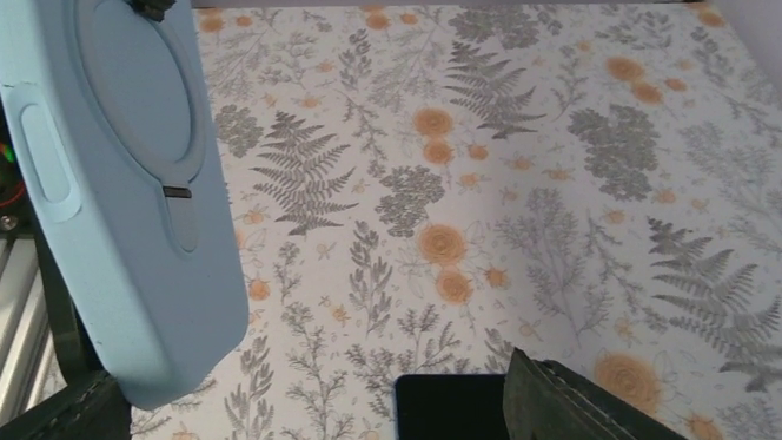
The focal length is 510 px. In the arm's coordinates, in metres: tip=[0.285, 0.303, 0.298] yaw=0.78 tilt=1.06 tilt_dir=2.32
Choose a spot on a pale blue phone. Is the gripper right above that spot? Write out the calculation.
Pale blue phone: pixel (110, 151)
Where the gripper would land: below the picture
Error right in the picture ≈ -0.045 m
Error up in the picture ≈ 0.044 m
Picture right, in the arm's axes = (cos(yaw), sin(yaw)) = (cos(0.78), sin(0.78)) = (0.711, 0.703)
Picture up, in the arm's axes = (-sin(yaw), cos(yaw)) = (-0.703, 0.711)
Move = error right * picture right + error up * picture up = -0.045 * (0.711, 0.703) + 0.044 * (-0.703, 0.711) = (-0.063, 0.000) m
Goal = tip + move = (0.285, 0.303) + (-0.063, 0.000) = (0.222, 0.303) m
Distance to move = sqrt((-0.063)^2 + 0.000^2) = 0.063 m
Lined up (within 0.02 m)? 0.063 >= 0.02, so no
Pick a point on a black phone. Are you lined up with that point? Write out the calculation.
Black phone: pixel (459, 428)
Where the gripper would land: below the picture
Error right in the picture ≈ 0.101 m
Error up in the picture ≈ 0.054 m
Picture right, in the arm's axes = (cos(yaw), sin(yaw)) = (cos(0.78), sin(0.78)) = (0.711, 0.703)
Picture up, in the arm's axes = (-sin(yaw), cos(yaw)) = (-0.703, 0.711)
Move = error right * picture right + error up * picture up = 0.101 * (0.711, 0.703) + 0.054 * (-0.703, 0.711) = (0.034, 0.109) m
Goal = tip + move = (0.285, 0.303) + (0.034, 0.109) = (0.319, 0.412) m
Distance to move = sqrt(0.034^2 + 0.109^2) = 0.114 m
Lined up (within 0.02 m)? 0.114 >= 0.02, so no
